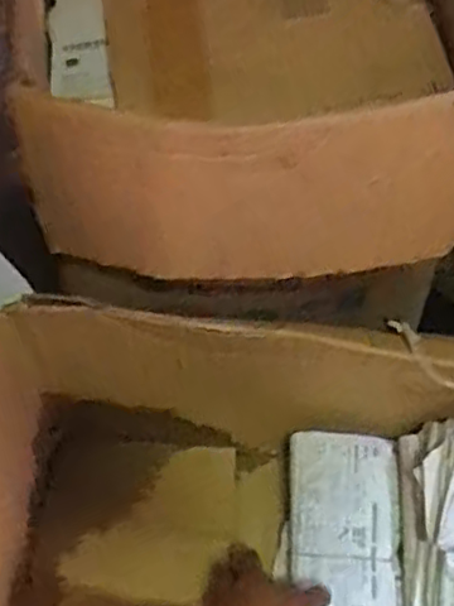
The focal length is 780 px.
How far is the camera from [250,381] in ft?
2.485

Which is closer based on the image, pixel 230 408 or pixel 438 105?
pixel 438 105

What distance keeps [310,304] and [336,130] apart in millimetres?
244

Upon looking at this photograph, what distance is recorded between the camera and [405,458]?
733 millimetres

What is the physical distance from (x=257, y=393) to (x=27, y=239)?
1.916 ft

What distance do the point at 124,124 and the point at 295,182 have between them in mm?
123

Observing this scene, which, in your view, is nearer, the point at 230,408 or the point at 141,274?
the point at 141,274

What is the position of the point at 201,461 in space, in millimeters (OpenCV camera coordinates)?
(-27, 166, 813)

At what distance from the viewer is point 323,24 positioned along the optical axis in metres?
0.613

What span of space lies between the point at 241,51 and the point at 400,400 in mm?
349

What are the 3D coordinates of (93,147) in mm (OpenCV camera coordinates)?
(-95, -111, 556)

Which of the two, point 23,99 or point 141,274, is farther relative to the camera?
point 141,274

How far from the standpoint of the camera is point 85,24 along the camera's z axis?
0.762 meters

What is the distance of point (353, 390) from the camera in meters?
0.742

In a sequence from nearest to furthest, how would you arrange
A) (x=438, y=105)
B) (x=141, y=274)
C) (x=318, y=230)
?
1. (x=438, y=105)
2. (x=318, y=230)
3. (x=141, y=274)

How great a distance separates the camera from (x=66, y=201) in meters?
0.616

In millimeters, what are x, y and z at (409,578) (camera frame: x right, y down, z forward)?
(163, 247, 695)

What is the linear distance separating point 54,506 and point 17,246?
53.6 cm

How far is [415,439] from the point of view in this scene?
732 millimetres

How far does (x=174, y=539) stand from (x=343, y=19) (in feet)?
1.657

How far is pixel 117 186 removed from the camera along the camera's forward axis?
57.9cm

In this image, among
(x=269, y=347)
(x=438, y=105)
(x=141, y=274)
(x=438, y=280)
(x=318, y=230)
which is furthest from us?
(x=438, y=280)

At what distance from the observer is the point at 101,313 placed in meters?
0.640
